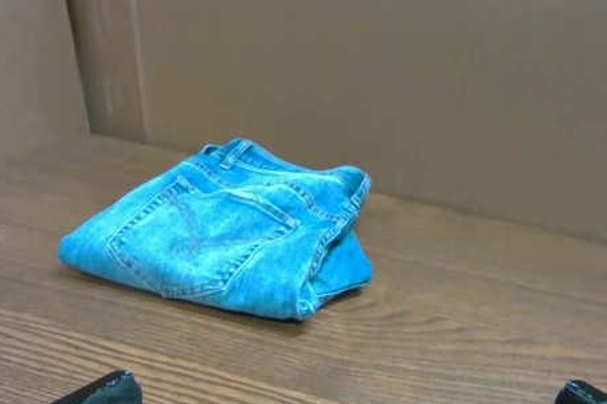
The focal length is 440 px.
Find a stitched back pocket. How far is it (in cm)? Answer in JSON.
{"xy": [195, 234], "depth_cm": 38.7}
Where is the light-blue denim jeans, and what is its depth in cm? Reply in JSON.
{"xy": [228, 235], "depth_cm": 39.8}
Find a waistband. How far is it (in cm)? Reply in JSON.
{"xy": [243, 153], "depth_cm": 50.7}
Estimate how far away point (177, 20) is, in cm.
56.7
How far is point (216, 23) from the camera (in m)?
0.557
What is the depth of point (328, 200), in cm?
45.8
